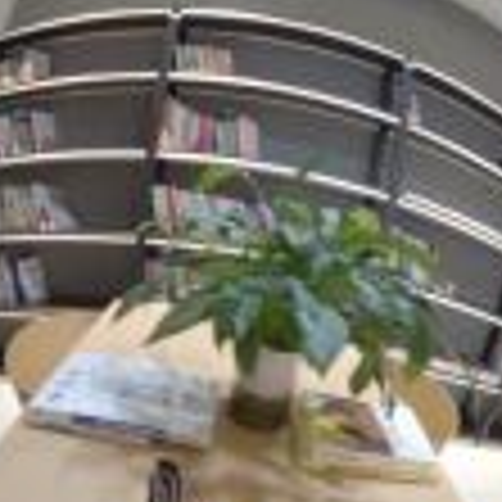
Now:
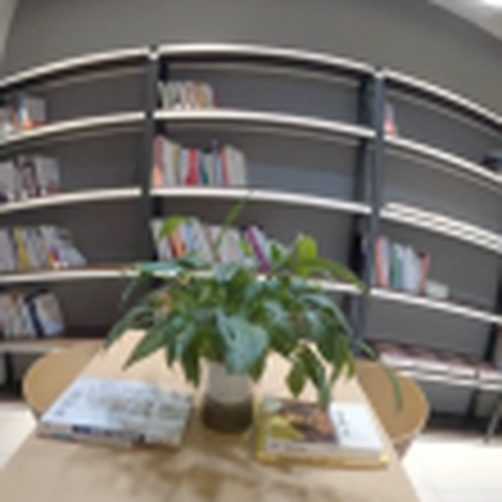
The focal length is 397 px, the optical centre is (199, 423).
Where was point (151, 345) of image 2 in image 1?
[183, 321]
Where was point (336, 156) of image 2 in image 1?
[354, 139]
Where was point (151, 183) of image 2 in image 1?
[157, 146]
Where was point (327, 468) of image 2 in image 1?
[379, 481]
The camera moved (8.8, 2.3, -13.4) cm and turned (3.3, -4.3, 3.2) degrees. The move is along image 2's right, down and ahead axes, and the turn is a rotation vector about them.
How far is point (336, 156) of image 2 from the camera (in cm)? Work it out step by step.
Match in image 1: (354, 139)
Lens distortion: too large to triangulate
Depth ≈ 163.1 cm
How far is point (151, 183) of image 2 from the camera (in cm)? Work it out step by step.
Match in image 1: (157, 146)
Lens distortion: too large to triangulate
Depth ≈ 158.6 cm
